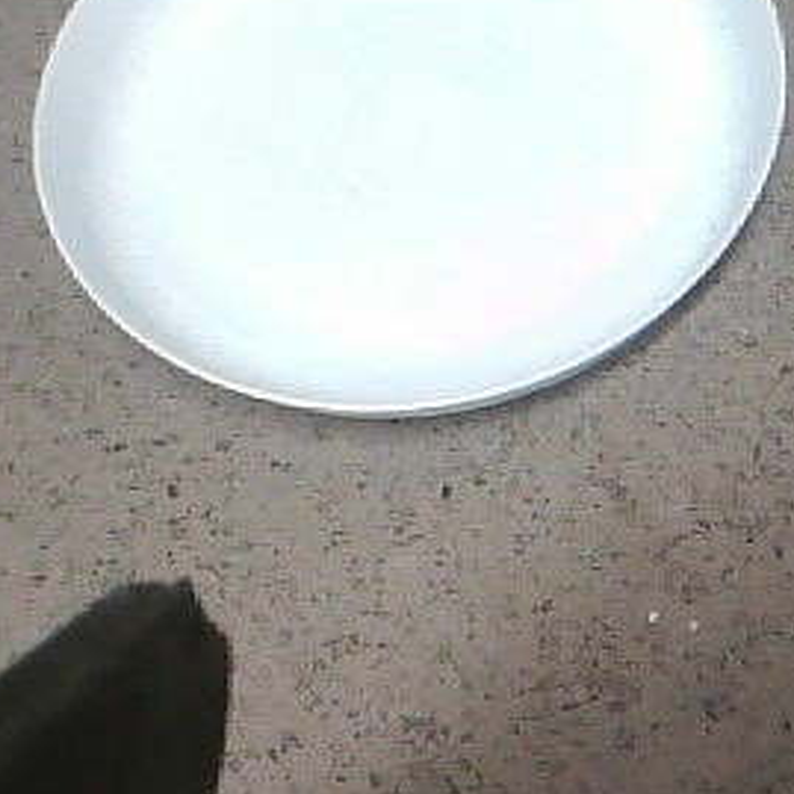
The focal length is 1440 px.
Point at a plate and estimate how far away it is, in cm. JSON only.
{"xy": [411, 110], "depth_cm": 37.3}
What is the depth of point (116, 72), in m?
0.373
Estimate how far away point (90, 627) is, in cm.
10.2
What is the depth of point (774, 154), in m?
0.340
